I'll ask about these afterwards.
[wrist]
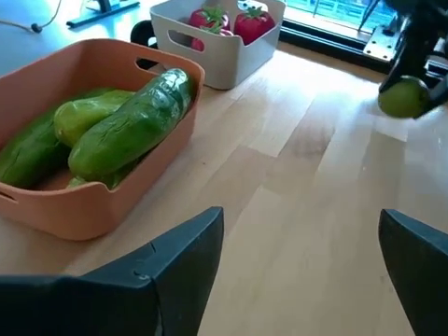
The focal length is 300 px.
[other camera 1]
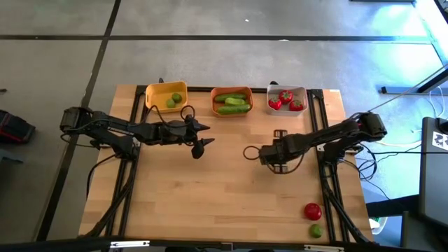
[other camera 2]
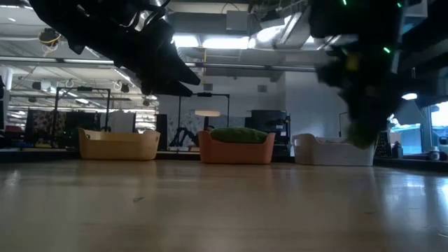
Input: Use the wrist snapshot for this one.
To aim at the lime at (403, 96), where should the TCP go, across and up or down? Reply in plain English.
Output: Lining up the fingers on the lime at (403, 96) means moving them 143 mm to the right and 18 mm up.
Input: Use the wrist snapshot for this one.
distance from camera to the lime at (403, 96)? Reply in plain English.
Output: From the lens, the lime at (403, 96) is about 345 mm away.
